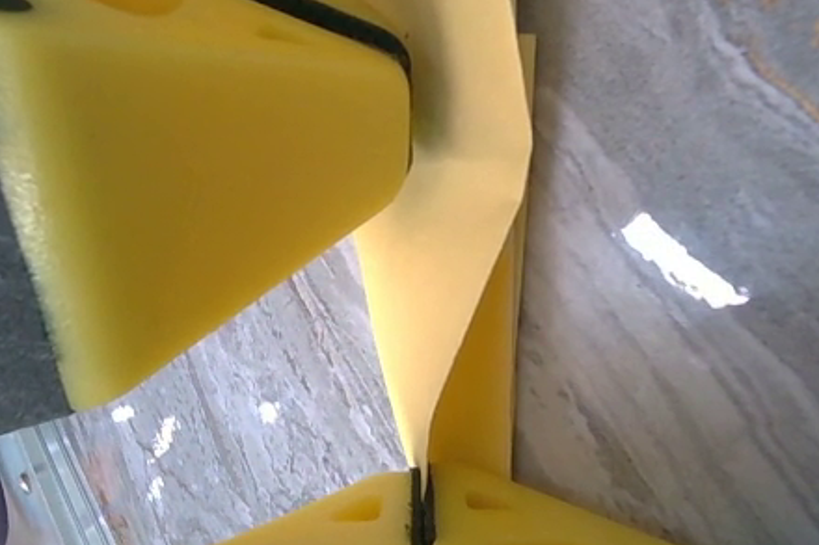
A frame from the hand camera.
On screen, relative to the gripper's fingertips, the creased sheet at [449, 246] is higher.
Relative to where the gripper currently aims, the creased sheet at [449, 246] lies 0cm right and 3cm up.
